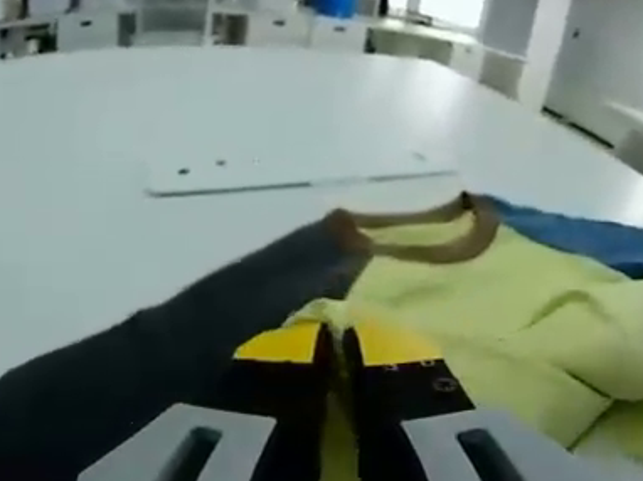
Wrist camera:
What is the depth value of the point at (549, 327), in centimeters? 17.3
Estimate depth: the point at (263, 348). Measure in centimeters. 10.2
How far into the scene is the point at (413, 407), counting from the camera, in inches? 2.9
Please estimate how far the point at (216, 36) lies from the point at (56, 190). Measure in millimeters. 2035
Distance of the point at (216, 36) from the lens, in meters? 1.826
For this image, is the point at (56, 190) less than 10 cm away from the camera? no
